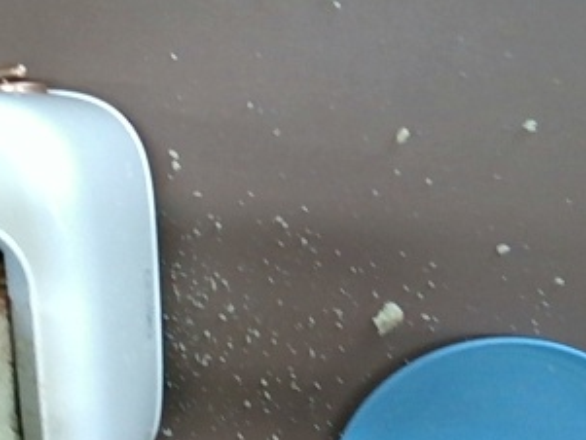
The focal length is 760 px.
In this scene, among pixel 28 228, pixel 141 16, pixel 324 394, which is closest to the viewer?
pixel 28 228

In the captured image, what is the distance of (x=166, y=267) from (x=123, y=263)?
0.321ft

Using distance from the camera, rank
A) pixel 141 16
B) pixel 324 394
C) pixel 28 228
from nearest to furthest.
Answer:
pixel 28 228
pixel 141 16
pixel 324 394

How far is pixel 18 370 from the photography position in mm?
298

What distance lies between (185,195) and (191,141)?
32mm

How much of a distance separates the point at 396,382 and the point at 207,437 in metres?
0.123

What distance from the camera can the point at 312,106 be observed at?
1.444 ft

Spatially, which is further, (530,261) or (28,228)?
(530,261)

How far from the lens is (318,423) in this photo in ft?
1.522

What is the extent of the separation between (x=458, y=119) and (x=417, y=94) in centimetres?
2.7

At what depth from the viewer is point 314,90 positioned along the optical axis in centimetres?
43.9

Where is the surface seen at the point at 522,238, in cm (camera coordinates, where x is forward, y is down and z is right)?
(45.1, 1.2, 12.9)

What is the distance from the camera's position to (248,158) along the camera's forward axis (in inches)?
17.45

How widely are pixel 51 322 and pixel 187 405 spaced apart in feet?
0.625

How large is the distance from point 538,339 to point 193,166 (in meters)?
0.225

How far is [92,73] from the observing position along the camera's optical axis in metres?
0.436

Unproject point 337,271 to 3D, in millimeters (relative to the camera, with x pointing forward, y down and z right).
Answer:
(452, 31, 25)

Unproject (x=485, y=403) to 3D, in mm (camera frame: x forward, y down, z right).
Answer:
(455, 109, 113)

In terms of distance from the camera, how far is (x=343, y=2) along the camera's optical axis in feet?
1.422

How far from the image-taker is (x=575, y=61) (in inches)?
17.28

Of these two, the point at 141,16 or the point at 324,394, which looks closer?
the point at 141,16

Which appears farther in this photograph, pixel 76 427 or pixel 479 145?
pixel 479 145

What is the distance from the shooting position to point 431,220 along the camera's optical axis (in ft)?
1.472
